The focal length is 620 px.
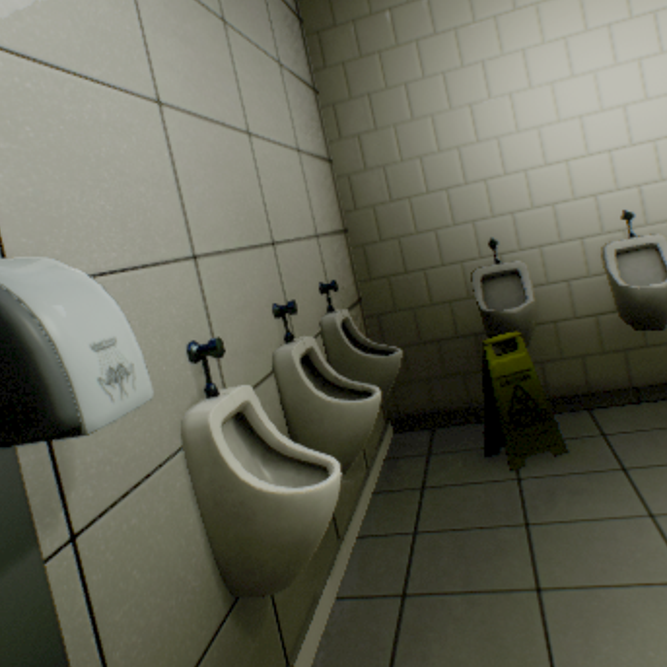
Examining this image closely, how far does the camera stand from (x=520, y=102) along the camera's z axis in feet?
13.0

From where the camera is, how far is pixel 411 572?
8.88ft

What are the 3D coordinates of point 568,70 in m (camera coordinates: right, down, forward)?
(1.45, -1.64, 3.87)

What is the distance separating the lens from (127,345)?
1074 mm

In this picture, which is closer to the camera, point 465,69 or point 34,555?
point 34,555

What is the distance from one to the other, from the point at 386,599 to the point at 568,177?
280 cm

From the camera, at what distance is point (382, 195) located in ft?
13.9

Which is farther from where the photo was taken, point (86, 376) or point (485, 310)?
point (485, 310)

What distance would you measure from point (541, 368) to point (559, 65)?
1.93m

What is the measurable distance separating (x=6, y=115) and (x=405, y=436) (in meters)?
3.61

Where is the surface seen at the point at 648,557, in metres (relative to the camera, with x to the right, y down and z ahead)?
(1.17, 0.83, 2.51)

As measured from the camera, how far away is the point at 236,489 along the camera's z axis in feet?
5.40

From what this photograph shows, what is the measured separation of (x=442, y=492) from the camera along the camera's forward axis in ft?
11.2

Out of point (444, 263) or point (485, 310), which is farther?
point (444, 263)

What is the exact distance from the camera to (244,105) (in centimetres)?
261

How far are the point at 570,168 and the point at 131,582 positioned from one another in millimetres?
3615

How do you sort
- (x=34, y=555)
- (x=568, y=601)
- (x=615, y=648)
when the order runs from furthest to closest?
(x=568, y=601) > (x=615, y=648) > (x=34, y=555)

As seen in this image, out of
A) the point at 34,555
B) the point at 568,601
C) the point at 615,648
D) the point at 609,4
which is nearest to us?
the point at 34,555

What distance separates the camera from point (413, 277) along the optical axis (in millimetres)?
4306

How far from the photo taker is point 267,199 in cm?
271

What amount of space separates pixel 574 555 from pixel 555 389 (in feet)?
5.89

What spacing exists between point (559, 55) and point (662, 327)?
1.78 metres

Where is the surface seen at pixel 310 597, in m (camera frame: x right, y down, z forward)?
(-0.10, 0.98, 2.41)
